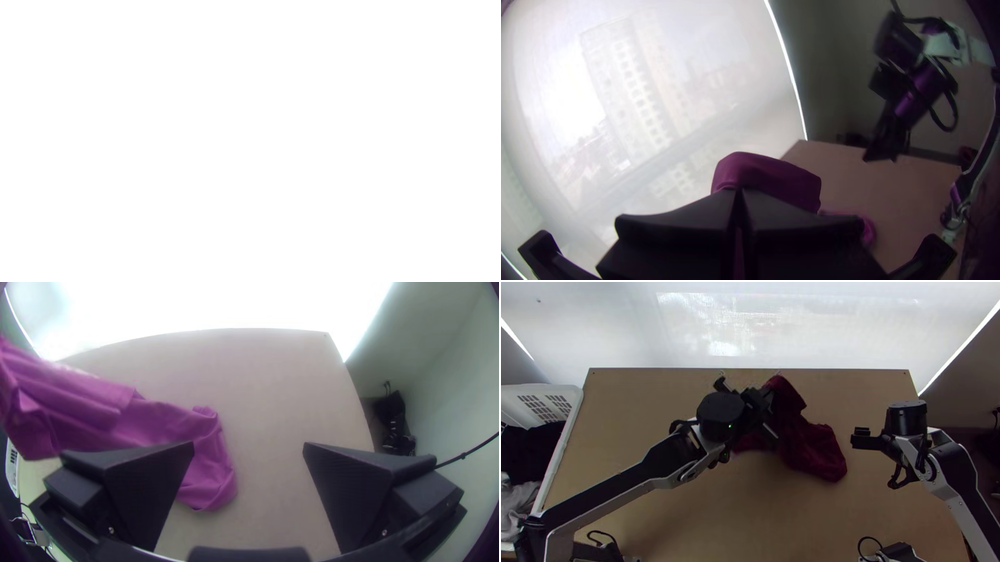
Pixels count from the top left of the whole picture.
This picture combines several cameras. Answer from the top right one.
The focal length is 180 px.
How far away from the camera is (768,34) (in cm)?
80.3

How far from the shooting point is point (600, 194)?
488mm

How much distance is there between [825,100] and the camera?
1.386 meters

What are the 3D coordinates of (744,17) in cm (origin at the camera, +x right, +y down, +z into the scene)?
(3.2, -60.9, 70.8)

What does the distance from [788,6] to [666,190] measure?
153.6cm

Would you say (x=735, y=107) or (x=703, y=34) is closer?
(x=703, y=34)

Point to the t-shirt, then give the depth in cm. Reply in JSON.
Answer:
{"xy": [768, 179], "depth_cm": 11.3}

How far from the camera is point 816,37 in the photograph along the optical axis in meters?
1.243

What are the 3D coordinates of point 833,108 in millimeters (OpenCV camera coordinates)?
(879, -324, 1474)

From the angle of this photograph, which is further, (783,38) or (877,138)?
(783,38)

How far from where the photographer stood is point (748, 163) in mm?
113

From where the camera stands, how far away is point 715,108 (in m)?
0.720

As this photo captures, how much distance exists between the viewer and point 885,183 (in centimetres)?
39.0

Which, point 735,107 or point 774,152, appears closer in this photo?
point 735,107

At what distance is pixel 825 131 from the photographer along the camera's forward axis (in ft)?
4.606

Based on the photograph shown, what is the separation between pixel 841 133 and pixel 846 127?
0.141 m

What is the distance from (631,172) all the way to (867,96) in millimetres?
1875

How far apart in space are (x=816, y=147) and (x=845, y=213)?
35.5cm
